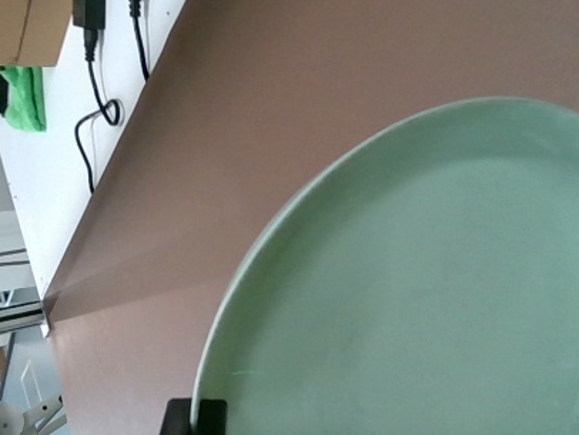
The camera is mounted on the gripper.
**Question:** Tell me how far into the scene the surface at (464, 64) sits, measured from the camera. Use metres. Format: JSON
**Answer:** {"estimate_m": 0.332}

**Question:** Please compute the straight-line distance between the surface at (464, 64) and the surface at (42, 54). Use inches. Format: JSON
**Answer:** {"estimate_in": 27.6}

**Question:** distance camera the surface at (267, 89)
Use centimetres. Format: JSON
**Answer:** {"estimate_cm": 46.6}

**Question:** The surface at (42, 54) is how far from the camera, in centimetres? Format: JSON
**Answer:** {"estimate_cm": 81.5}

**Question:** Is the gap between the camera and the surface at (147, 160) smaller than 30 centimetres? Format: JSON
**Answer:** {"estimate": false}

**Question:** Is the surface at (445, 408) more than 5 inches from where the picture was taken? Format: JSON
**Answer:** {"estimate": true}

